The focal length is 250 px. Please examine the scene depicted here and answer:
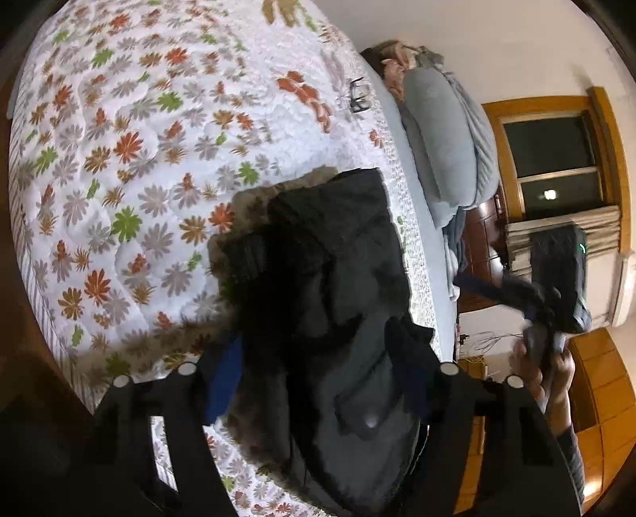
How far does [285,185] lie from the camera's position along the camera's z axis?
0.151 meters

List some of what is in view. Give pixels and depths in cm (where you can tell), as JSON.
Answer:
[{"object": "black pants", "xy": [326, 254], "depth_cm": 10.3}, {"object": "grey-blue rolled duvet", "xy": [445, 151], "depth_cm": 91.8}, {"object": "wood-framed window", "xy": [557, 151]}, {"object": "bed", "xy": [119, 167]}]

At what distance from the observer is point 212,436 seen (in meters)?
0.097

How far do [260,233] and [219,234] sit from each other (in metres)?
0.021

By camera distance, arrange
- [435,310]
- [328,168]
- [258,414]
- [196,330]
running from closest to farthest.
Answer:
[196,330]
[258,414]
[328,168]
[435,310]

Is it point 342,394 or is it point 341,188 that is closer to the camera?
point 342,394

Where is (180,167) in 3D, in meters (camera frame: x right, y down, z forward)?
(-0.062, -0.042, 0.091)

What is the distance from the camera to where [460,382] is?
66 millimetres

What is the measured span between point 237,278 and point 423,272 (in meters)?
0.742

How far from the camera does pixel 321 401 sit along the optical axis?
10.5cm

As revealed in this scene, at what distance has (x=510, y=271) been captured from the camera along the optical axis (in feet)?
5.572

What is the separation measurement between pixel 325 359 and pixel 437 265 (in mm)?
1104

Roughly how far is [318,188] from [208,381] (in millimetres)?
109

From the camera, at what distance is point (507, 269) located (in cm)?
173.7

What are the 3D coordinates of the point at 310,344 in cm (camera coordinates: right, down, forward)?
(-0.4, 3.6, 10.1)

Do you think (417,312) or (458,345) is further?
(458,345)

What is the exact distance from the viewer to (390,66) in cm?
125.5

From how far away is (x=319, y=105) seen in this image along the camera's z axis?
20.8 centimetres
